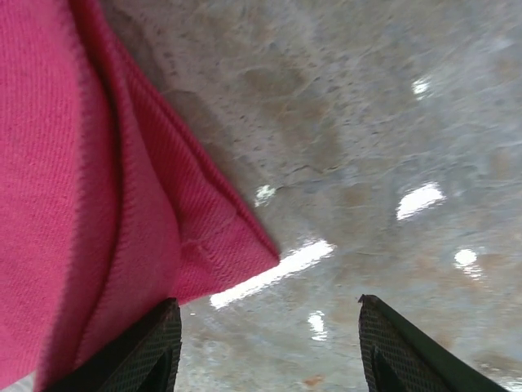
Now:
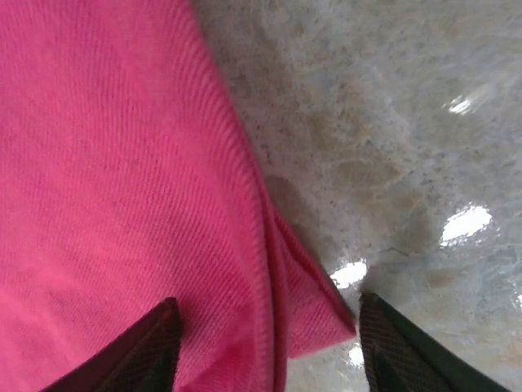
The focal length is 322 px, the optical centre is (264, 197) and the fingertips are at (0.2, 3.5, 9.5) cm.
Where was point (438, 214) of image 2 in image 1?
[346, 124]
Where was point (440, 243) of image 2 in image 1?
[351, 157]
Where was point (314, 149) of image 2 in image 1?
[219, 55]
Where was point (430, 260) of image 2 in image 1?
[343, 176]
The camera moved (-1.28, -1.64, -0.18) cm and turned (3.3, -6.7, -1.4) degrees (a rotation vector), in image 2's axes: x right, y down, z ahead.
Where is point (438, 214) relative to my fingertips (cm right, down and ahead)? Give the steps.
Same point in image 1: (346, 124)
Lens distortion: small
With the camera's turn undone = (346, 124) rotated by (-3.3, 6.7, 1.4) degrees = (388, 143)
Shift in y = 143 - 214 = -71 px
Pixels from centre = 143 - 197 = -54 px
Depth = (focal length * move down - pixels from centre * move ahead) / shift = (322 * (-1.64) - (-54) * (-0.18)) / (-71) = (-528.08 - 9.72) / (-71) = -537.8 / (-71) = 7.6 cm
Right of the camera = (x - centre x) * depth / focal length = (438 - 264) * 7.6 / 322 = 4.1 cm
Down from the camera = (y - centre y) * depth / focal length = (214 - 197) * 7.6 / 322 = 0.4 cm
Offset = (right, down, depth) - fingertips = (4.1, 0.4, 7.6) - (0.2, 3.5, 9.5) = (3.9, -3.1, -1.9) cm
Would the fingertips close on that exact spot? no
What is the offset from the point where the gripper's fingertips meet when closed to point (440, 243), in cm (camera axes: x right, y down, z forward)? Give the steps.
Same point in image 1: (351, 157)
Lens distortion: small
With the camera's turn undone = (351, 157) rotated by (-3.3, 6.7, 1.4) degrees = (393, 177)
Shift in y = 177 - 243 = -66 px
Pixels from centre = 177 - 197 = -20 px
Depth = (focal length * move down - pixels from centre * move ahead) / shift = (322 * (-1.64) - (-20) * (-0.18)) / (-66) = (-528.08 - 3.6) / (-66) = -531.68 / (-66) = 8.1 cm
Right of the camera = (x - centre x) * depth / focal length = (440 - 264) * 8.1 / 322 = 4.4 cm
Down from the camera = (y - centre y) * depth / focal length = (243 - 197) * 8.1 / 322 = 1.2 cm
Offset = (right, down, depth) - fingertips = (4.4, 1.2, 8.1) - (0.2, 3.5, 9.5) = (4.2, -2.3, -1.4) cm
Would the fingertips close on that exact spot? no
